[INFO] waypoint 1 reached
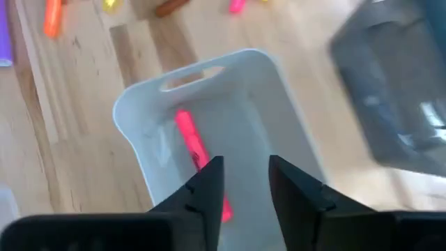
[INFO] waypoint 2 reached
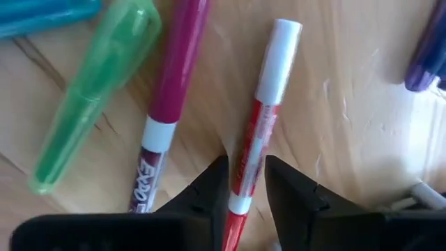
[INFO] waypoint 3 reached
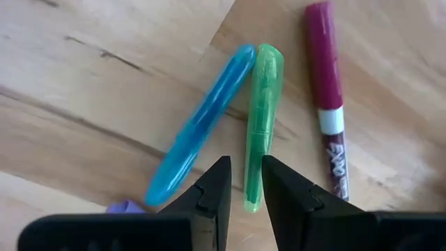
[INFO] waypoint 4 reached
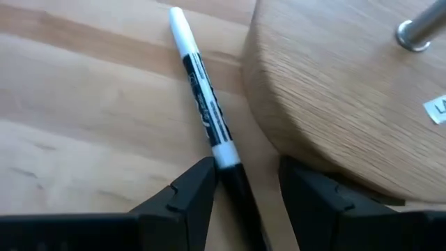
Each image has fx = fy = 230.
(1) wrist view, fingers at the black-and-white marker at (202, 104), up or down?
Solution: It has to go up to point at the black-and-white marker at (202, 104).
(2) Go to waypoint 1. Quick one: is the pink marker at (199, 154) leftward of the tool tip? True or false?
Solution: True
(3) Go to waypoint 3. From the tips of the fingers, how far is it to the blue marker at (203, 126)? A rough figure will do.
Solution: About 29 mm.
